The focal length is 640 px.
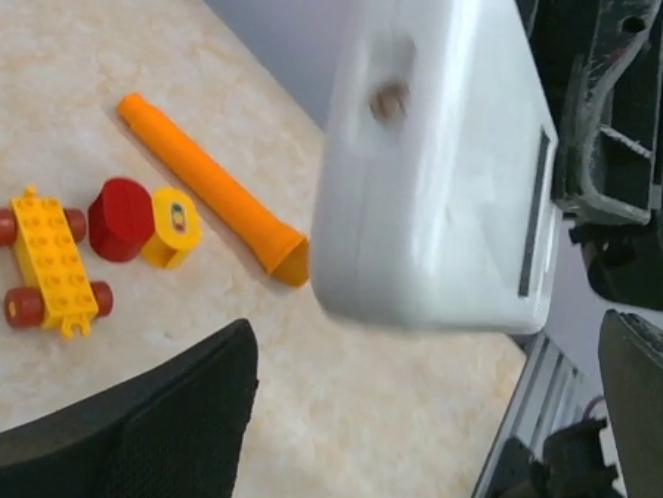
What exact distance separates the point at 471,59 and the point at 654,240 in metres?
0.28

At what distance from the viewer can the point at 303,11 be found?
0.84m

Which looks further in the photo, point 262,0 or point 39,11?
point 262,0

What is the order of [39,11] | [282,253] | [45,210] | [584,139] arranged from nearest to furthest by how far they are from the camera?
[584,139] < [45,210] < [282,253] < [39,11]

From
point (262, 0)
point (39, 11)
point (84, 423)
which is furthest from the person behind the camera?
point (262, 0)

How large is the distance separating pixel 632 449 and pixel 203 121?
24.83 inches

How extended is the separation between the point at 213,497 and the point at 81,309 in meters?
0.37

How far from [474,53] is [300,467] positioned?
1.637 feet

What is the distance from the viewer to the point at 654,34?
209 mm

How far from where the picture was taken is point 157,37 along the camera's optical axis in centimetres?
73.2

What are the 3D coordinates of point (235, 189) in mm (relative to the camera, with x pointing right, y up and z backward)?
(-85, 55, -612)

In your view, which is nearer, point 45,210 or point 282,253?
point 45,210

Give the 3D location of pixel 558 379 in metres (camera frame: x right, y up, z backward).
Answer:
(0.304, -0.174, -0.817)

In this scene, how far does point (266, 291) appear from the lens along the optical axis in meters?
0.61

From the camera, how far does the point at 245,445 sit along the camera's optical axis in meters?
0.51

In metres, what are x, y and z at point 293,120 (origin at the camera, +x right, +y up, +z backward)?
(-0.044, 0.158, -0.800)

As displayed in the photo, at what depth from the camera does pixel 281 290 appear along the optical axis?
2.049 ft

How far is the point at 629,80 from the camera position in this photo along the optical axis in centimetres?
20.9

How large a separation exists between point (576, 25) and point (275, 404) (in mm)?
414

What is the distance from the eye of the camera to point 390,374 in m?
0.64

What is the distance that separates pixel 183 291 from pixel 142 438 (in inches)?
18.78

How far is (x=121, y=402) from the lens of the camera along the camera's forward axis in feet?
0.33

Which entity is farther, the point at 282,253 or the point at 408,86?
the point at 282,253
